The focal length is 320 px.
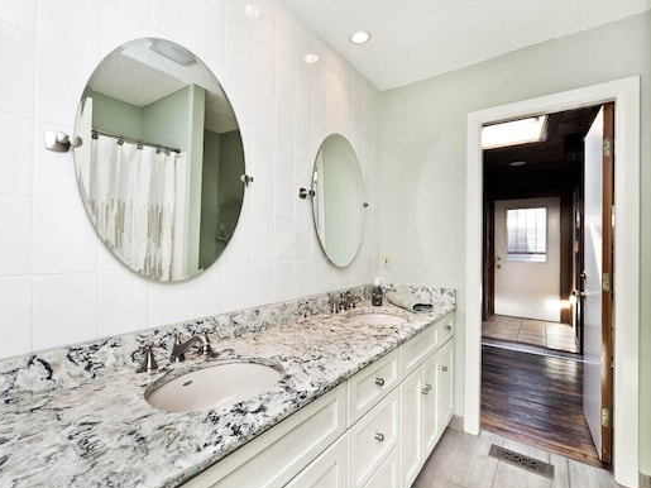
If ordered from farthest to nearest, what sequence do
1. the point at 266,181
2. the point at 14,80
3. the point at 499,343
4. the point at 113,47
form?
the point at 499,343 → the point at 266,181 → the point at 113,47 → the point at 14,80

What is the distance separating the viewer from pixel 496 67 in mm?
2108

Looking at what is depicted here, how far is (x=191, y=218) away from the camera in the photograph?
1.20 metres

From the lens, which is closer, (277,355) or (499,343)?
(277,355)

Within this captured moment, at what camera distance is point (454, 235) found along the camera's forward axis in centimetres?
221

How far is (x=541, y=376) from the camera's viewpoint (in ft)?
10.1

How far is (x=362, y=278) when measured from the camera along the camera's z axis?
7.48 ft

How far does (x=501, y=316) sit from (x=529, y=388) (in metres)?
3.16

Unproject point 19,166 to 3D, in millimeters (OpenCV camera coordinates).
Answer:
(-773, -196, 766)

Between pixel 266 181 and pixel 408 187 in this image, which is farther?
pixel 408 187

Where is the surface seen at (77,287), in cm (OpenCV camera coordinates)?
(-70, 12, 88)

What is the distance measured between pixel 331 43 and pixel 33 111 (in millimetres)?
1628

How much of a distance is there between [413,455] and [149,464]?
4.58ft

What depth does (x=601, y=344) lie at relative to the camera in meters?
1.91

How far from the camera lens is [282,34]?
1592 mm

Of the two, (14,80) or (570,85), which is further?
(570,85)

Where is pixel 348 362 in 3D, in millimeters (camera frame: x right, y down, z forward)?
(71, 388, 1075)

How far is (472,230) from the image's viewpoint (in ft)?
6.99

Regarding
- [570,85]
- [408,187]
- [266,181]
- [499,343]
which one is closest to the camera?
[266,181]

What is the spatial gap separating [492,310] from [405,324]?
186 inches

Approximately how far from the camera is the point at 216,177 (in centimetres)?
128

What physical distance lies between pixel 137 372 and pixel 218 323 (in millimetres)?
352

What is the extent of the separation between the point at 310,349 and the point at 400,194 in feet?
5.14
